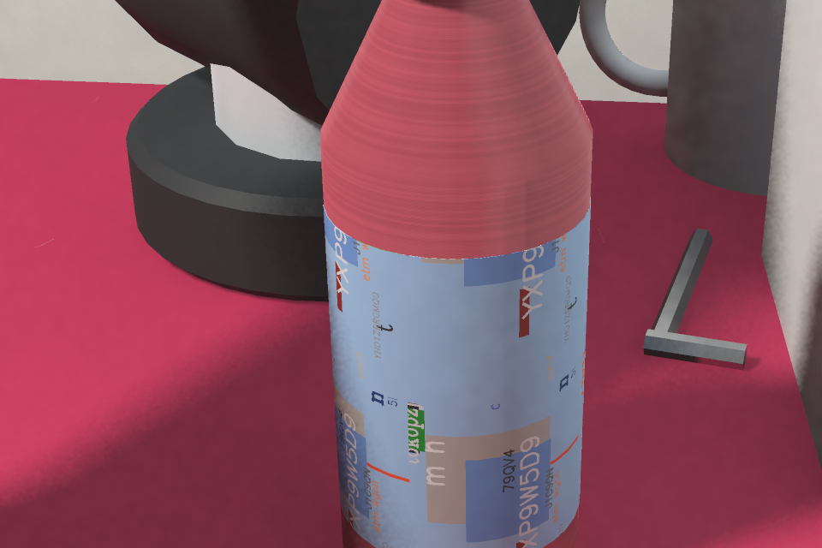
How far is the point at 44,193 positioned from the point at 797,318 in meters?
0.268

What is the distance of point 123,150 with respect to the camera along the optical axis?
1.865 feet

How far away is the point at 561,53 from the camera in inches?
34.53

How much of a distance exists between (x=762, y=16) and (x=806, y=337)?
134 millimetres

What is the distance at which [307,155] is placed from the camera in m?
0.470

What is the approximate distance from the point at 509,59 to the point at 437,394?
7.0 centimetres

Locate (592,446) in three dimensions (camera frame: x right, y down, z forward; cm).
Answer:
(4.7, 4.5, 39.3)

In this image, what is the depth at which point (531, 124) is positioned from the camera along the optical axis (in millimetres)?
288

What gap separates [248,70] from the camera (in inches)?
17.89

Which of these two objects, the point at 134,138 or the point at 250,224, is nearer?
the point at 250,224

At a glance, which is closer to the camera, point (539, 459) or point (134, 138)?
point (539, 459)

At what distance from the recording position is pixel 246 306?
0.461 meters

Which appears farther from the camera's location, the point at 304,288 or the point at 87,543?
the point at 304,288

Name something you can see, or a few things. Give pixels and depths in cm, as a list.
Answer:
- hex key (675, 311): 44.0 cm

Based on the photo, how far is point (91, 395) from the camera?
420 millimetres

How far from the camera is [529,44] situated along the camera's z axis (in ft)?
0.951

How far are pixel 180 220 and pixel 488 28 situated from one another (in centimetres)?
20.3

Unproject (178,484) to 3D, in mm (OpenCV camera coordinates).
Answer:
(-59, 53, 382)
